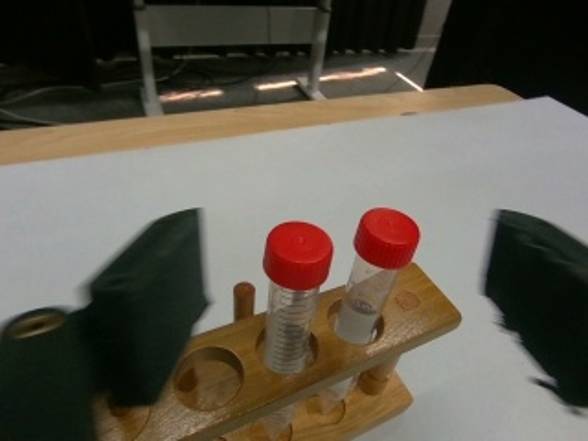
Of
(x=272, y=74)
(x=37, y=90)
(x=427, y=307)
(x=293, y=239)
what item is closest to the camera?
(x=293, y=239)

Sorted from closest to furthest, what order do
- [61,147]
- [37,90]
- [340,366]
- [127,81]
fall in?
[340,366], [61,147], [37,90], [127,81]

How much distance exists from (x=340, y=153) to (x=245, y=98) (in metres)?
1.542

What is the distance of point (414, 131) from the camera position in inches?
18.55

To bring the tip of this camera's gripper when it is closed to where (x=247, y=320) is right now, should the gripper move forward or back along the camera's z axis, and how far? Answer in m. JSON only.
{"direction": "forward", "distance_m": 0.041}

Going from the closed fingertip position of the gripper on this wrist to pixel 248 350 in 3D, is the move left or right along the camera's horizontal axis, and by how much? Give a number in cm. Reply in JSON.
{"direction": "left", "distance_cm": 3.0}

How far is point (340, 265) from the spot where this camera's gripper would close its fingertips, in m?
0.187

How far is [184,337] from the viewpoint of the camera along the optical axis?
0.263 feet

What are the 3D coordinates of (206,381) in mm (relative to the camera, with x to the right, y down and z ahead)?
(-30, 55, 137)

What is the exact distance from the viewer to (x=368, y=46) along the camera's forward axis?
2449mm

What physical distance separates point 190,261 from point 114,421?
65 millimetres

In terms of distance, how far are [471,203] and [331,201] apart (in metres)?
0.138

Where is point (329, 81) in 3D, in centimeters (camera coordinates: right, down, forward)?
(19.0, -73.3, 210.3)

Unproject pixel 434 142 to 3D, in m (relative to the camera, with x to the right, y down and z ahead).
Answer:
(0.163, -0.090, 0.456)

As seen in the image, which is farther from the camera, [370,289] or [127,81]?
[127,81]

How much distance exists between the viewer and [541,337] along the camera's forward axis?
7.3 cm

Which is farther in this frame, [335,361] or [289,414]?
[289,414]

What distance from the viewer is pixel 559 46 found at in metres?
1.127

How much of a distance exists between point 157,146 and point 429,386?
1.124 feet

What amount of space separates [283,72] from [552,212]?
1921mm

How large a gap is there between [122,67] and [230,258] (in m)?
2.029

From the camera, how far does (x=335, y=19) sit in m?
2.245

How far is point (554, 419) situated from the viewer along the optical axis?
22.2 centimetres

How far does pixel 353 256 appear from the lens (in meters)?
0.305

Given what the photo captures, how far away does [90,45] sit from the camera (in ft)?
4.623

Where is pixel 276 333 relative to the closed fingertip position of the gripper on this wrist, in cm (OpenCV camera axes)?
(-2.0, 3.0, 2.0)

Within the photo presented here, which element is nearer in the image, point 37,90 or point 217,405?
point 217,405
